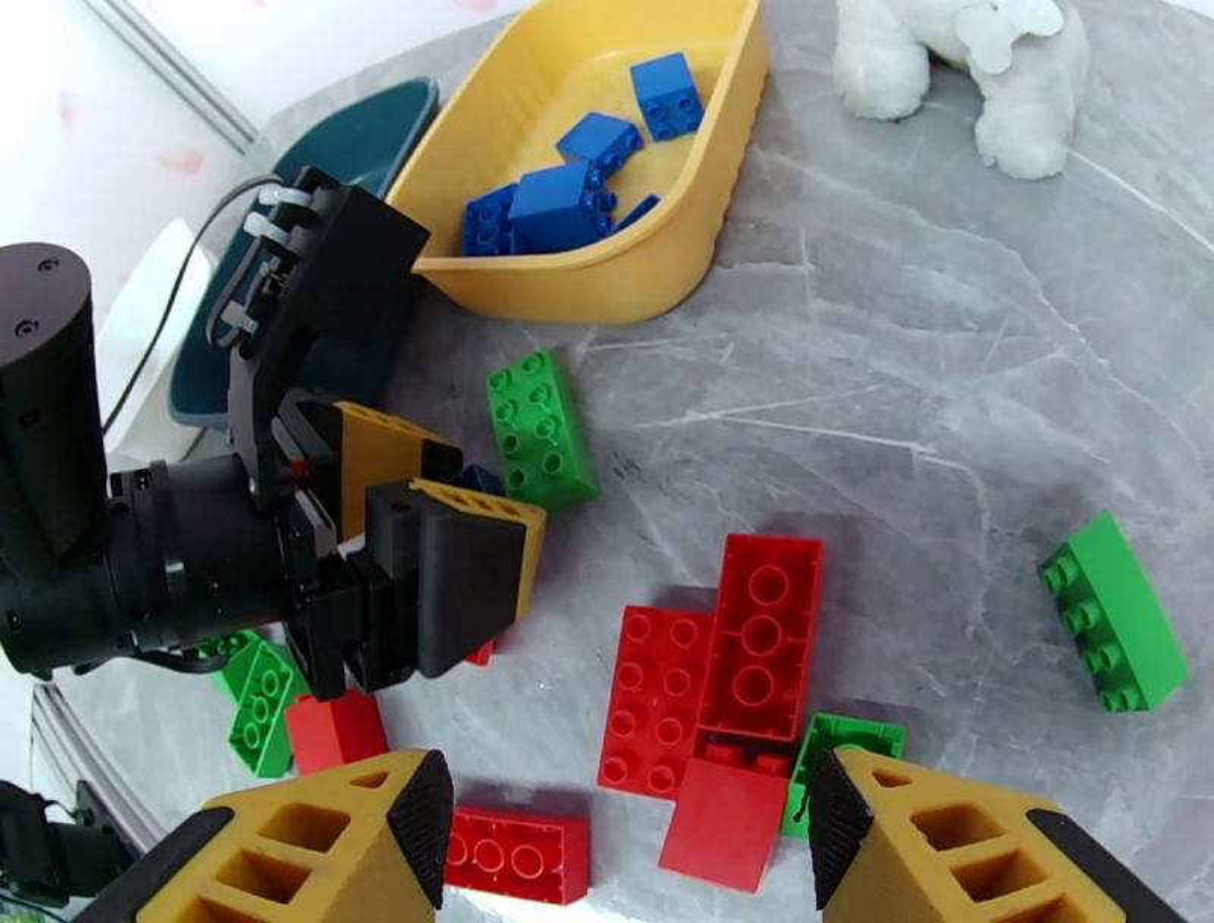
Picture-wise, does getting the green lego @ <537, 424> to the blue brick @ <668, 97> require moving it down or up?
Up
To put the yellow tray @ <562, 59> where the dark teal tray @ <364, 141> is, should it go right or left in the photo?
Left
Quick check: is the green lego @ <537, 424> less than 2.4 cm wide? Answer yes or no.
No
